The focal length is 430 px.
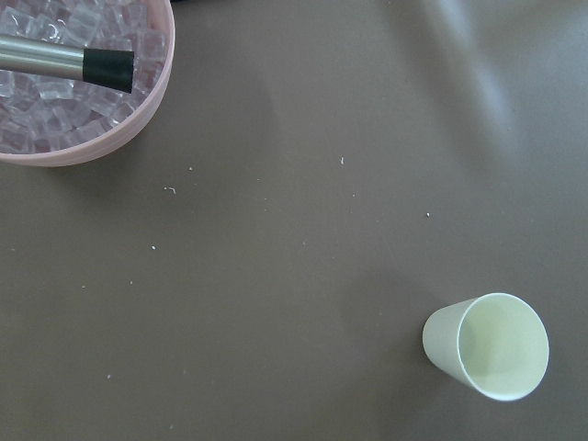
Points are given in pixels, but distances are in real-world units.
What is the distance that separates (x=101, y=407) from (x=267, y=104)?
12.14 inches

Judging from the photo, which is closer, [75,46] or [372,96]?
[75,46]

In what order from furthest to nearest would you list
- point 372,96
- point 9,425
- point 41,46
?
point 372,96 > point 9,425 > point 41,46

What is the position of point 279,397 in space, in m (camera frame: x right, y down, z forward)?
(-0.013, 0.150, 0.368)

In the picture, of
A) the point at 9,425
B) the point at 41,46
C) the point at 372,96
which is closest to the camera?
the point at 41,46

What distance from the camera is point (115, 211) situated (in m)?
0.382

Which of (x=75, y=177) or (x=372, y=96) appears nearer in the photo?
(x=75, y=177)

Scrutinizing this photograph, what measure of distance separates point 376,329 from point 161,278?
0.199m

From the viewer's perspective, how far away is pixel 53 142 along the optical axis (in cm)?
33.4

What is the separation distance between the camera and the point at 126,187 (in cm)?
38.8

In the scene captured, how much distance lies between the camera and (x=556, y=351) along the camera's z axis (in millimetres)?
413

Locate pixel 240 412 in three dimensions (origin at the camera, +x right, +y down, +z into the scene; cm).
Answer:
(-4.6, 16.0, 36.1)

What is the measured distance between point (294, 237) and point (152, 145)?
0.158 metres

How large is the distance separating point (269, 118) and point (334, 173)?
0.084 m

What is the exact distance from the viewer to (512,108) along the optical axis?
1.528ft

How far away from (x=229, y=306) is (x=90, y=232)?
13.8cm

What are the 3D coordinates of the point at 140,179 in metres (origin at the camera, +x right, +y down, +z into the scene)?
(-0.141, -0.040, 0.391)

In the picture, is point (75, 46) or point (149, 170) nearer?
point (75, 46)

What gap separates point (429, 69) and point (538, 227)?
7.95 inches

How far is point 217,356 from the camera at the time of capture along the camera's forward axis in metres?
0.368

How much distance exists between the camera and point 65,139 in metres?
0.335

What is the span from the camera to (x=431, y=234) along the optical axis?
421 millimetres

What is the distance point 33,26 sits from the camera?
0.343 metres
